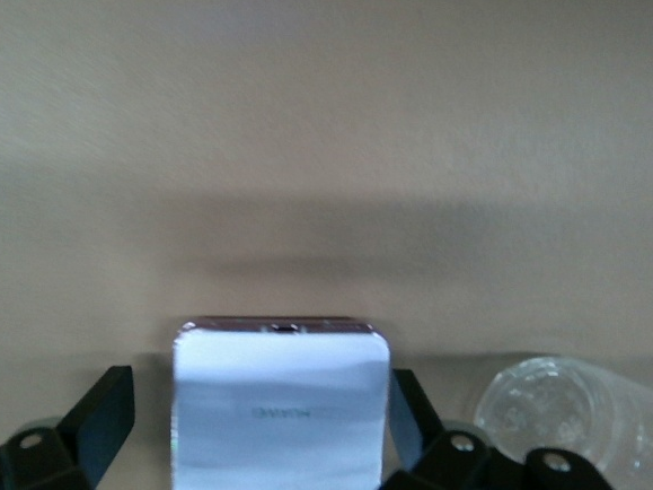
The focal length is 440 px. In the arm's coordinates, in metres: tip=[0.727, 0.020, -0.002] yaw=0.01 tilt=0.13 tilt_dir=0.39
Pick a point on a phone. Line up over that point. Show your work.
Phone: pixel (281, 407)
Going straight down, the gripper lands at: (266, 379)
Error right in the picture ≈ 0.004 m
Error up in the picture ≈ -0.003 m
Picture right, in the arm's axes = (cos(yaw), sin(yaw)) = (cos(0.01), sin(0.01)) = (1.000, 0.010)
Picture up, in the arm's axes = (-sin(yaw), cos(yaw)) = (-0.010, 1.000)
Move = error right · picture right + error up · picture up = 0.004 · (1.000, 0.010) + (-0.003) · (-0.010, 1.000) = (0.004, -0.003) m
Goal = tip + move = (0.727, 0.020) + (0.004, -0.003) = (0.731, 0.017) m
Length of the move = √(0.004² + (-0.003)²) = 0.005 m
Lined up already (within 0.02 m)? 0.005 < 0.02, so yes
